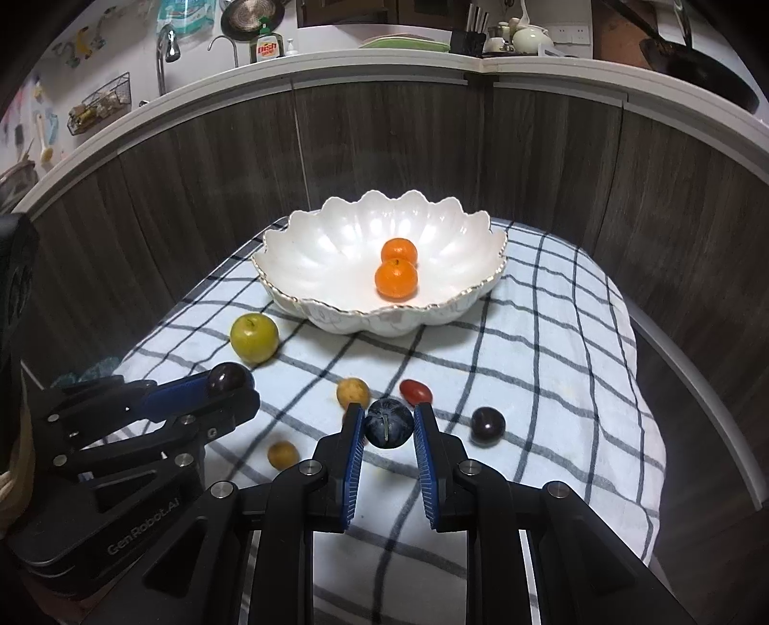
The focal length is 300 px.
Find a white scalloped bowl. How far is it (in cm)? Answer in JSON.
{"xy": [316, 268], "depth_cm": 37.3}
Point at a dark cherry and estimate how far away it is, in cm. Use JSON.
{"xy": [487, 421], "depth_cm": 19.3}
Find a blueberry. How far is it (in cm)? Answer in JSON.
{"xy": [388, 424], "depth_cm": 11.2}
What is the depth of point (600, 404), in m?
0.202
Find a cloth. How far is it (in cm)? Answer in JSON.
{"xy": [543, 350], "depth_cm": 26.0}
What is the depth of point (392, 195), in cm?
65.0
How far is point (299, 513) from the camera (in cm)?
5.9
